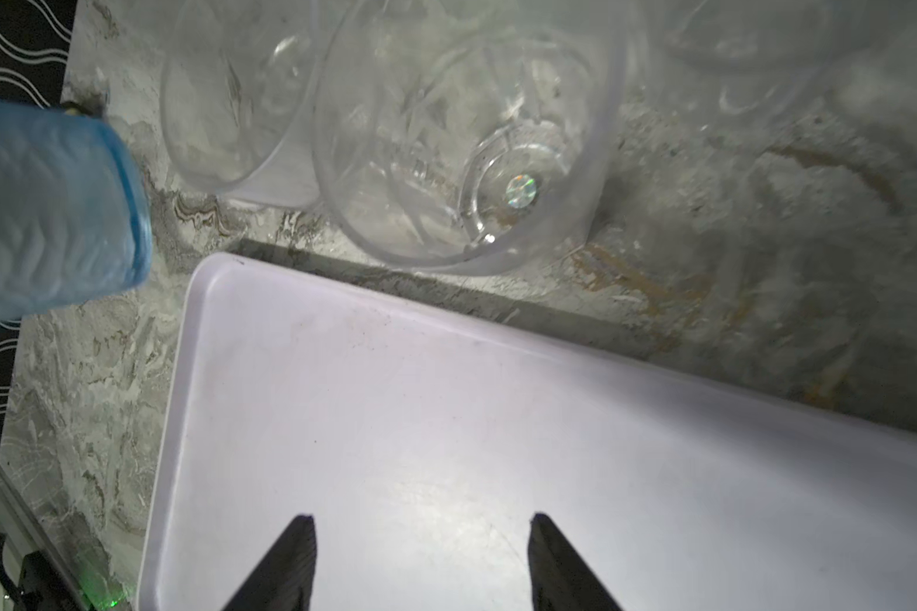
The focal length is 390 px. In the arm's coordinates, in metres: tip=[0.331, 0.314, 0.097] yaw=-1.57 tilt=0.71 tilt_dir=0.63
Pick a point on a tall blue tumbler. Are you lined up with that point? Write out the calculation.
Tall blue tumbler: pixel (17, 225)
Spot straight below the gripper: (513, 459)
Offset right in the picture ≈ -0.131 m
Offset up in the picture ≈ 0.079 m
Picture right, in the arm's axes = (cos(yaw), sin(yaw)) = (cos(-1.57), sin(-1.57)) = (0.001, -1.000)
Picture up, in the arm's axes = (-sin(yaw), cos(yaw)) = (1.000, 0.001)
Move = offset right · picture right + offset up · picture up = -0.131 · (0.001, -1.000) + 0.079 · (1.000, 0.001) = (0.079, 0.131) m
Goal = tip + move = (0.331, 0.314) + (0.079, 0.131) = (0.410, 0.445) m
Distance to move = √(0.079² + 0.131²) = 0.153 m
Lined up (within 0.02 m)? 0.153 ≥ 0.02, so no
